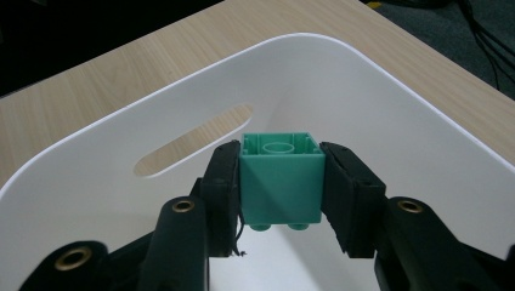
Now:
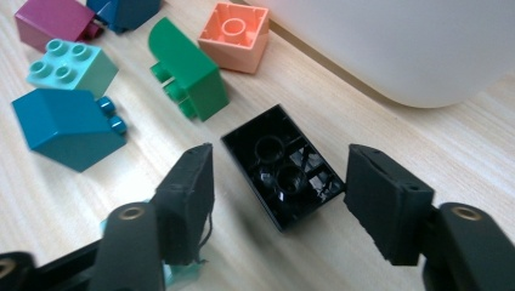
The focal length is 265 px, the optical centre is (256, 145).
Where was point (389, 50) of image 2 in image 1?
out of view
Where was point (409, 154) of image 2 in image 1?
out of view
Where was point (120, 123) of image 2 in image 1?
out of view
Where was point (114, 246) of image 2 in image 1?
on the gripper
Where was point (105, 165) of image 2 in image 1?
out of view
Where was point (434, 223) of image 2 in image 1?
on the gripper
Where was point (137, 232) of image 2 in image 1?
on the gripper
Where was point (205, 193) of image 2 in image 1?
on the gripper
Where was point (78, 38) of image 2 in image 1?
out of view
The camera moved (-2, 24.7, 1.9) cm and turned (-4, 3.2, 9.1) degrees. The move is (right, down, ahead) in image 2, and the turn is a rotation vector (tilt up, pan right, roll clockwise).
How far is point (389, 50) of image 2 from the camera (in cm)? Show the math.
Same point in image 1: out of view, so can't triangulate
Depth by eye ≈ 11.2 cm
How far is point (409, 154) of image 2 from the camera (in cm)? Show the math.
Same point in image 1: out of view, so can't triangulate
Depth by eye ≈ 13.1 cm
